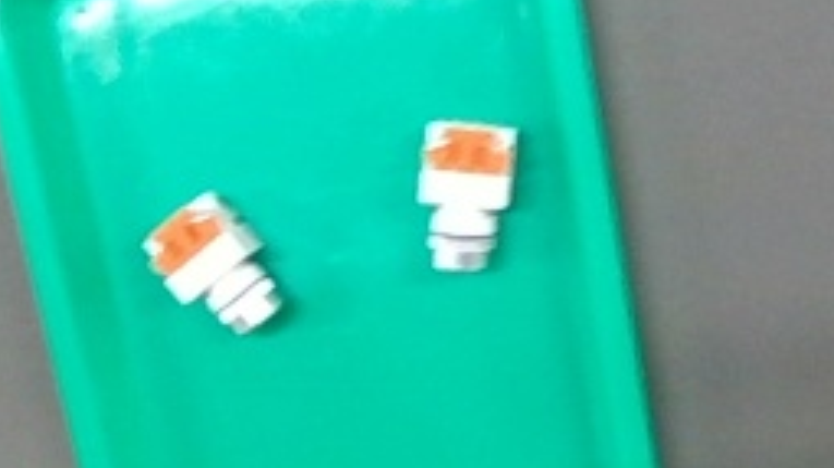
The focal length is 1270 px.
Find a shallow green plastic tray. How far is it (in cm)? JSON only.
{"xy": [430, 436], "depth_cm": 60.5}
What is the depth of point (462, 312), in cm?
59.3
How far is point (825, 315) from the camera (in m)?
0.581
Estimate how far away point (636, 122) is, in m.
0.572
